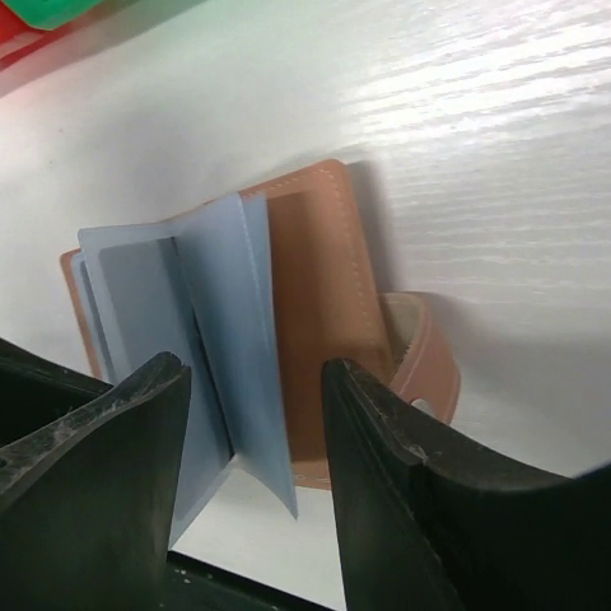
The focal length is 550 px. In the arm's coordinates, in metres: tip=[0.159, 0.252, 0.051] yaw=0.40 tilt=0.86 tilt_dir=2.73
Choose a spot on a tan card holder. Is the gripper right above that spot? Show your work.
Tan card holder: at (339, 321)
Where the gripper would land: (321, 336)
Gap right in the picture: about 0.005 m
Gap up in the picture: about 0.005 m
Picture right, in the arm's axes = (cos(yaw), sin(yaw)) = (cos(0.40), sin(0.40)) = (0.921, 0.389)
Picture up, in the arm's axes = (-sin(yaw), cos(yaw)) = (-0.389, 0.921)
Move = gap right * picture right + gap up * picture up = 0.005 * (0.921, 0.389) + 0.005 * (-0.389, 0.921) = (0.003, 0.007) m
Target = tip + move = (0.159, 0.252) + (0.003, 0.007) = (0.162, 0.259) m
Length of the move = sqrt(0.003^2 + 0.007^2) = 0.008 m
Lined up (within 0.02 m)? 0.008 < 0.02, so yes
